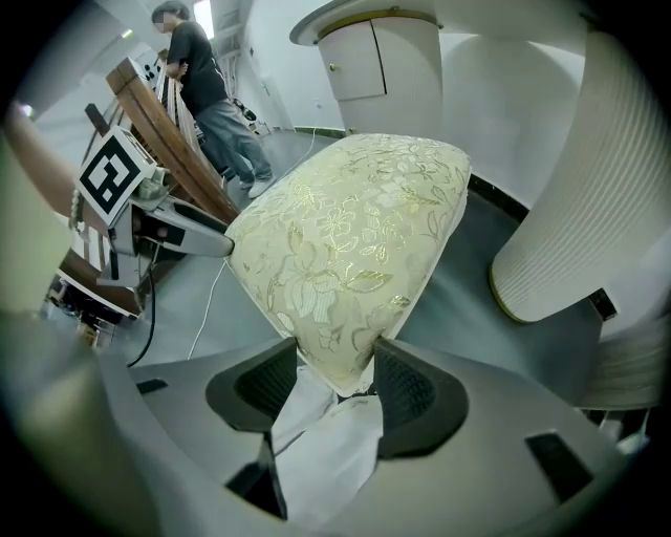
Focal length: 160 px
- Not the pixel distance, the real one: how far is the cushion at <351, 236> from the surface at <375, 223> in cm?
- 2.2 centimetres
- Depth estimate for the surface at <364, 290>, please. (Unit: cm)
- 10.2 centimetres
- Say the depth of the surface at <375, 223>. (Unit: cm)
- 12.0 centimetres
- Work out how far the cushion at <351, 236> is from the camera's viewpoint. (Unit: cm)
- 11.9 centimetres
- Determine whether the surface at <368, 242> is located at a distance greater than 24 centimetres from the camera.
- no
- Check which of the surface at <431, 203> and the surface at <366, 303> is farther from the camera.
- the surface at <431, 203>
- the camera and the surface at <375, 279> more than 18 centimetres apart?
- no
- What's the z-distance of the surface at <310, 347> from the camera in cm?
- 9.6 centimetres
